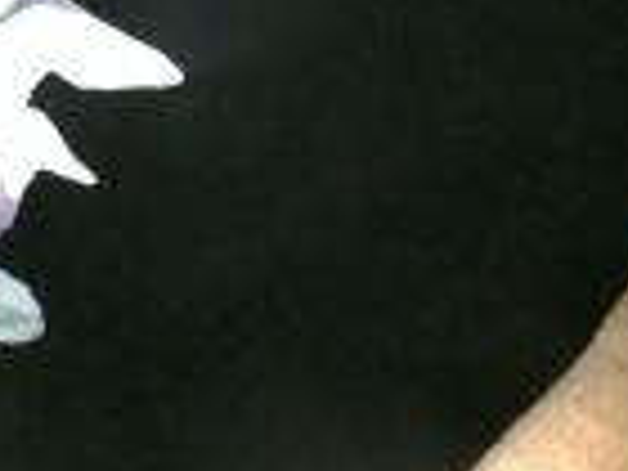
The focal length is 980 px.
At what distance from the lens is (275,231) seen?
104 mm

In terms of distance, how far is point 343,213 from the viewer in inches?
4.15

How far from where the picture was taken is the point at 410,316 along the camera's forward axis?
10.0 centimetres

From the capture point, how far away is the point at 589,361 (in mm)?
104

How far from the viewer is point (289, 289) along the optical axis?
0.101 meters

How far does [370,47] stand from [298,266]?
0.096 feet

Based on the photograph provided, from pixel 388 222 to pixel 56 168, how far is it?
0.037m

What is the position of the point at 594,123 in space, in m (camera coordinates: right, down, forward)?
(0.030, -0.012, 0.110)

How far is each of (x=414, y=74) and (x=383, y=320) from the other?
0.099 feet

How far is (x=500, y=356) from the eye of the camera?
99 millimetres

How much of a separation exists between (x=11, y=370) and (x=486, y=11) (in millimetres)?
68

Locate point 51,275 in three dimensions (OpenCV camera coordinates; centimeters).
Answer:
(-2.8, 0.4, 10.1)

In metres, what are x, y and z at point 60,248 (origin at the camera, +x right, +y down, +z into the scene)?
(-0.027, 0.001, 0.102)

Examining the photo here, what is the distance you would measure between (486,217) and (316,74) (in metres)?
0.025

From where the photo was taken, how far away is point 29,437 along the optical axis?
93 millimetres

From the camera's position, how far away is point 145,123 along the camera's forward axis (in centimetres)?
10.9

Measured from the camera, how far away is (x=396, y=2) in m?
0.117
